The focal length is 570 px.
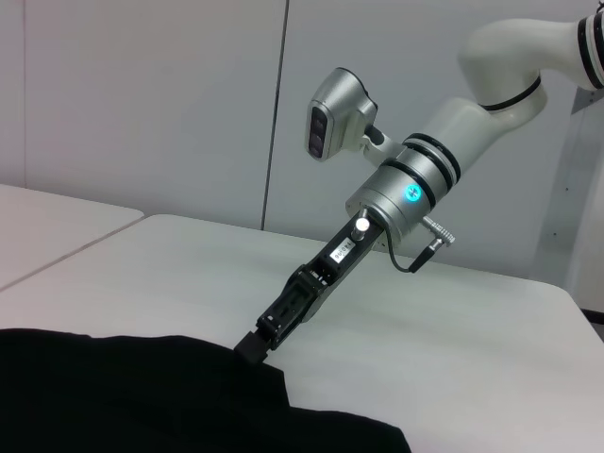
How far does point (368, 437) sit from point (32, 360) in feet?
0.797

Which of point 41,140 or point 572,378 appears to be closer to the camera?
point 572,378

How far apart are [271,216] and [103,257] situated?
10.75 inches

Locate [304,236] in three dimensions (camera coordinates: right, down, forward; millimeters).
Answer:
(13, 10, 850)

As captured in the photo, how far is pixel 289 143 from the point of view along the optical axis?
32.35 inches

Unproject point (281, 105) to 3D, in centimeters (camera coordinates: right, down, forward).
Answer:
(-2.0, -17.6, 81.0)

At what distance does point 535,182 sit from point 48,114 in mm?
712

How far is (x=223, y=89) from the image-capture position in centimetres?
82.0

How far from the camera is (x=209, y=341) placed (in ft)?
1.626

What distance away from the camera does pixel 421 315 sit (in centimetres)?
60.8

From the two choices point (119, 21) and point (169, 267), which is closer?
point (169, 267)

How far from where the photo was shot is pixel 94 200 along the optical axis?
900 millimetres

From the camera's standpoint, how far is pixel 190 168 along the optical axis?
2.818 ft

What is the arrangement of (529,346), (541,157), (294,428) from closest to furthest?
(294,428) → (529,346) → (541,157)

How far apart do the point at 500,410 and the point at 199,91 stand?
0.589 metres

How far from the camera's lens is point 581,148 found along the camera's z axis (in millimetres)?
1792

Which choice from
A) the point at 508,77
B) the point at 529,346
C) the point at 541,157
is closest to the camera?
the point at 508,77

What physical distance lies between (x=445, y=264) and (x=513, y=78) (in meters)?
0.367

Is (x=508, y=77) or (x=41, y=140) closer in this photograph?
(x=508, y=77)

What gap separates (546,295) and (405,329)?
242 mm

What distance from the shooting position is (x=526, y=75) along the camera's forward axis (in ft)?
1.495

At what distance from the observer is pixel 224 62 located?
811 millimetres

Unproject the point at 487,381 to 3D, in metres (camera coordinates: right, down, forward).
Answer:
(0.161, 0.128, 0.488)
